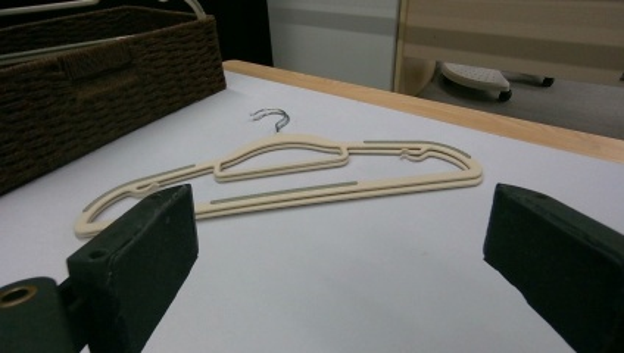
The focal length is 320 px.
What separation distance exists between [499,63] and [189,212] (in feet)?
4.895

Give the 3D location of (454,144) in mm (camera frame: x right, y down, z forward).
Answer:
(172, -38, 385)

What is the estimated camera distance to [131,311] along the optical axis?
0.201ft

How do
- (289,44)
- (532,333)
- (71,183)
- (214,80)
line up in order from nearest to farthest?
(532,333), (71,183), (214,80), (289,44)

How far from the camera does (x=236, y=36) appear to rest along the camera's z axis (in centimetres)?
148.5

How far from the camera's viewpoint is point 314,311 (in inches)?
9.13

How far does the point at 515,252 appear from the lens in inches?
3.43

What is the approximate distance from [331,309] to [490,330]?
0.351 ft

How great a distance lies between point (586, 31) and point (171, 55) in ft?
4.313

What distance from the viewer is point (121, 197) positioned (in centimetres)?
34.4

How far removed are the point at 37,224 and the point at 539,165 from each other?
20.78 inches

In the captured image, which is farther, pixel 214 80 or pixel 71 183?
pixel 214 80

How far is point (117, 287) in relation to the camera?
0.057 metres

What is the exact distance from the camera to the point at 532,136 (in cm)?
42.4

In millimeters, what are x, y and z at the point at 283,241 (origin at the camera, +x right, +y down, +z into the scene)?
(-25, 59, 285)

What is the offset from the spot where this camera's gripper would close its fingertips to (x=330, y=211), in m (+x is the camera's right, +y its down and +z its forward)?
(0.009, 0.027, 0.199)

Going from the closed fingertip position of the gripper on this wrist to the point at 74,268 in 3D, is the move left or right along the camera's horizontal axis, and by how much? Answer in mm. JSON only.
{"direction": "left", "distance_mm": 51}

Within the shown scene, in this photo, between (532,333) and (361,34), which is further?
(361,34)

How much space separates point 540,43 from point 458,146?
3.647 ft

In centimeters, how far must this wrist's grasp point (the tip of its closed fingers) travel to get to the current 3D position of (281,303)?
15.7

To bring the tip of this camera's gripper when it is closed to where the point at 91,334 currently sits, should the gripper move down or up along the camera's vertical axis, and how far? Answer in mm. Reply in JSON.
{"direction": "down", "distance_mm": 23}

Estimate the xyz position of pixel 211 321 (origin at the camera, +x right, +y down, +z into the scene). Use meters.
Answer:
(-0.073, 0.105, 0.230)

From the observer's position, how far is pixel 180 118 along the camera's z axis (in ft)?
1.601

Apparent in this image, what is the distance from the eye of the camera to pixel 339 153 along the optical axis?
39.0 cm

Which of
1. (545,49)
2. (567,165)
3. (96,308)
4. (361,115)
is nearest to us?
(96,308)

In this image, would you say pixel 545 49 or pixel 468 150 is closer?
pixel 468 150

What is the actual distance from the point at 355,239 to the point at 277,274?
0.243ft
